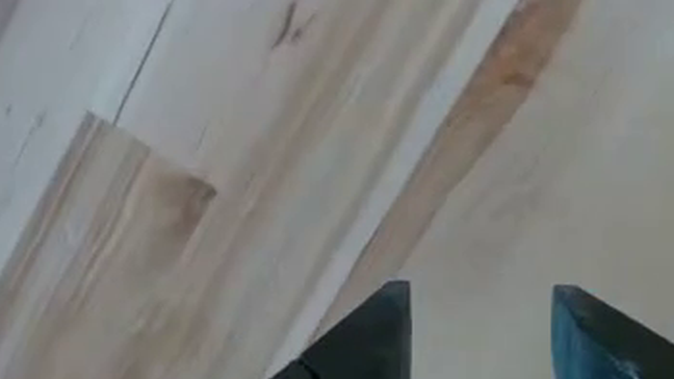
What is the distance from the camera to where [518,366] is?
0.17 metres

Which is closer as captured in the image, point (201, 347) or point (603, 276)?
point (603, 276)

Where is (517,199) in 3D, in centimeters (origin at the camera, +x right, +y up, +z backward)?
(5.0, -0.3, -16.8)

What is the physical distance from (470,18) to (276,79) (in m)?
0.06

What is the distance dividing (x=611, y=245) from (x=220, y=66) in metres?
0.12

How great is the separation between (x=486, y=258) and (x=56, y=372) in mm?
132

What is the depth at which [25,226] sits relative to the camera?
0.20 metres

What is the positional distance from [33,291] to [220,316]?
0.185 feet

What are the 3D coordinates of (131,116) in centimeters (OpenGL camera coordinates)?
(-5.7, 2.1, -18.8)

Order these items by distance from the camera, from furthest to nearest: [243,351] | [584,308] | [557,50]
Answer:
[243,351], [557,50], [584,308]

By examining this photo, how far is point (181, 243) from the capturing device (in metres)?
0.19

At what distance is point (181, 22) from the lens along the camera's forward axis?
0.18 meters

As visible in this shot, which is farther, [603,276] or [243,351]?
[243,351]

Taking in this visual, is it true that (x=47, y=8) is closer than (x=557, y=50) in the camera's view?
No

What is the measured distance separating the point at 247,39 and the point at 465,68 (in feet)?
0.20

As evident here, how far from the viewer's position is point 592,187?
16.4 centimetres

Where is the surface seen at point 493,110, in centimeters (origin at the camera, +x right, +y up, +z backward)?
(4.3, 2.2, -16.8)

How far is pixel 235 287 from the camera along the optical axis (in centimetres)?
18.5

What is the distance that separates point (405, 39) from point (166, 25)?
67mm

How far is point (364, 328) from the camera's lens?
0.09m

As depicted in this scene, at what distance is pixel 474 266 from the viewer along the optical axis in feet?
0.56

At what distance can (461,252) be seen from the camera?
17.2 cm

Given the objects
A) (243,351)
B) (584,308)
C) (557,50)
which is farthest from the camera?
(243,351)
